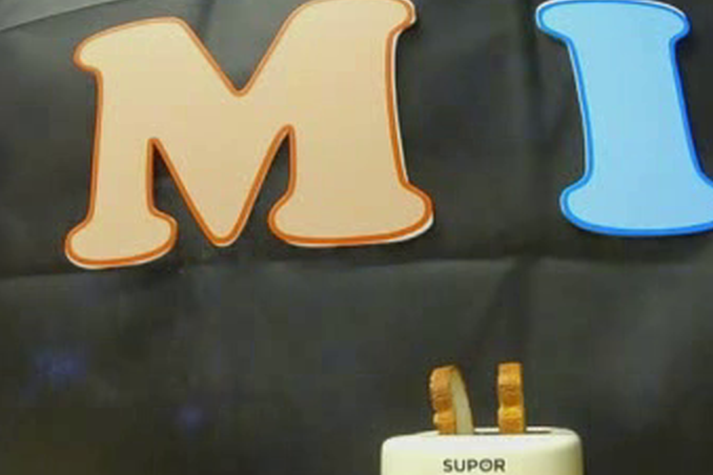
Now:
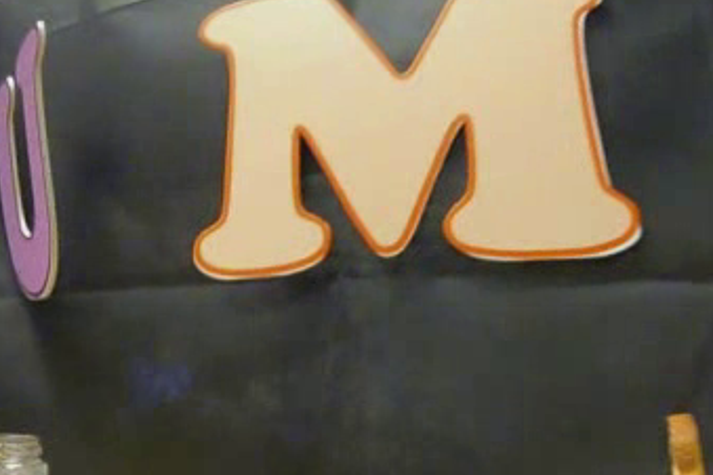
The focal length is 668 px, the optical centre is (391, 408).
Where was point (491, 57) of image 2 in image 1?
[314, 74]
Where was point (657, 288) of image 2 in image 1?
[451, 266]
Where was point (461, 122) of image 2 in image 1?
[286, 131]
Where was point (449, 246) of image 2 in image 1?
[273, 236]
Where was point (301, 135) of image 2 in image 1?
[154, 145]
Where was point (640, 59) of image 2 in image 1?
[447, 69]
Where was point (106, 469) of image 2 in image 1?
out of view
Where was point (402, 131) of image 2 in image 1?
[236, 140]
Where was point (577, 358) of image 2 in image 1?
[377, 327]
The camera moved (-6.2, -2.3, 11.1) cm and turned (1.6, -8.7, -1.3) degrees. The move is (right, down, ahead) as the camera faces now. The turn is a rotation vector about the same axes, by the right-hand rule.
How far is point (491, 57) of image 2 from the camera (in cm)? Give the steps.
Same point in image 1: (314, 74)
Lens distortion: too large to triangulate
Depth by eye ≈ 49.8 cm
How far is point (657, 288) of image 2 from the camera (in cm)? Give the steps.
Same point in image 1: (451, 266)
Lens distortion: too large to triangulate
Depth by eye ≈ 48.3 cm
